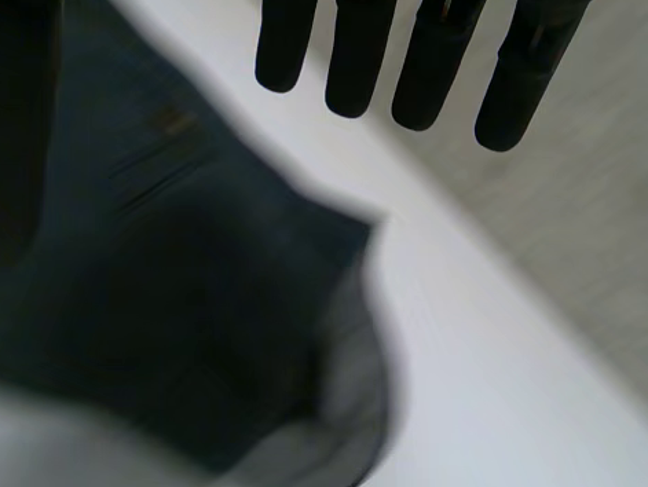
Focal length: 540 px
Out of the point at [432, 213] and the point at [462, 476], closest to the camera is the point at [462, 476].
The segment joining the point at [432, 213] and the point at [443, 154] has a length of 7.8 cm.
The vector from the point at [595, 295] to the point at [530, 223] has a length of 10.4 cm.
